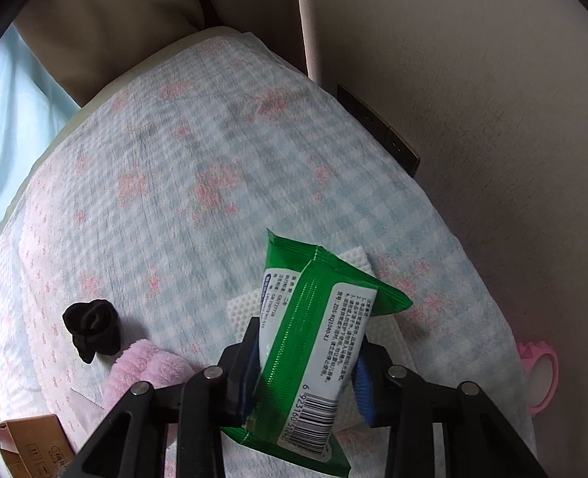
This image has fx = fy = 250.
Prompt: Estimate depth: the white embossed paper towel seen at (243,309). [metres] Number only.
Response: 0.157

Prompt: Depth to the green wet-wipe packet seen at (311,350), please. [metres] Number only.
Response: 0.085

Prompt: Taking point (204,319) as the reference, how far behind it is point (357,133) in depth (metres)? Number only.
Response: 0.032

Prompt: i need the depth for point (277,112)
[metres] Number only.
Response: 0.215

